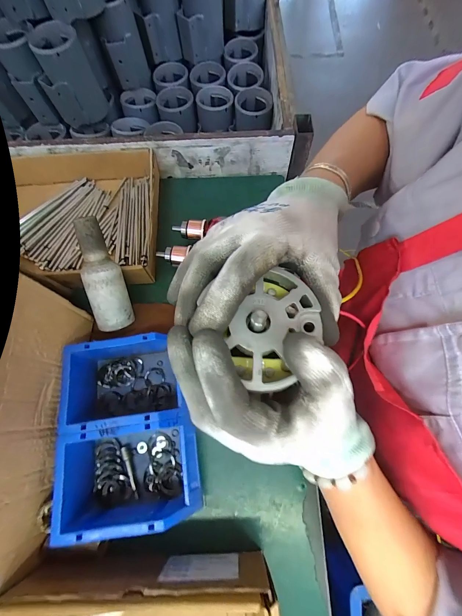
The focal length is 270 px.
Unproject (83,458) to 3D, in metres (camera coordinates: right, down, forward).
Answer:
(-0.199, 0.203, 0.368)

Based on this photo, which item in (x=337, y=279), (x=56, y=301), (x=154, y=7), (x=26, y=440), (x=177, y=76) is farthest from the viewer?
(x=177, y=76)

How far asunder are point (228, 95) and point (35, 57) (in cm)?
36.2

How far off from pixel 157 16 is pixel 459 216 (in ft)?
2.357

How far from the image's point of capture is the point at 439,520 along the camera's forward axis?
0.189m

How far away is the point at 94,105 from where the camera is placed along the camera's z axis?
56.0cm

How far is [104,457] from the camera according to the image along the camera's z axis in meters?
0.372

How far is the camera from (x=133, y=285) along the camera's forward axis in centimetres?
45.1

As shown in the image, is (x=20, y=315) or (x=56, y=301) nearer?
(x=20, y=315)

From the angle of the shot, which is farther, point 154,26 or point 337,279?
point 154,26

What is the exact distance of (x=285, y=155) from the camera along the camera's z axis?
510mm

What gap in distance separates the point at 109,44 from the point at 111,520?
2.596ft

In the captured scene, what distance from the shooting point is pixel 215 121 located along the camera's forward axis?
0.612 metres

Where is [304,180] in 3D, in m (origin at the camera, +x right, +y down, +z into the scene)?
(0.059, -0.102, 0.219)

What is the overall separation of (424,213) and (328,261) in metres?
0.086

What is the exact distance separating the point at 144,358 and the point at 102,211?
0.951 ft

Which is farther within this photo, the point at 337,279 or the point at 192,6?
the point at 192,6

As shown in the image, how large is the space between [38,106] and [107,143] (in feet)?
0.667

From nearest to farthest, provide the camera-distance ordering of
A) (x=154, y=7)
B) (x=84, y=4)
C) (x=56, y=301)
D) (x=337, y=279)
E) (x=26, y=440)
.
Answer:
(x=337, y=279) → (x=26, y=440) → (x=56, y=301) → (x=84, y=4) → (x=154, y=7)

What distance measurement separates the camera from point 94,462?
0.371 metres

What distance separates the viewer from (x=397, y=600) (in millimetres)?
199

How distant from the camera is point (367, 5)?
5.182 ft

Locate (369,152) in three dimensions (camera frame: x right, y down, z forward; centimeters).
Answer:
(14.4, -16.3, 28.6)
